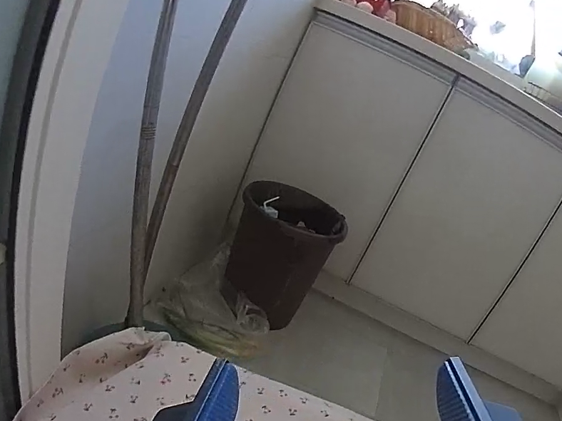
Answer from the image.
How wide should I open the fingers to get around the dark brown bin at (278, 256)?
=> Looks like 21.7 centimeters.
Where along the depth axis is the dark brown bin at (278, 256), counting from the camera?
=> I'd estimate 95.1 centimeters.
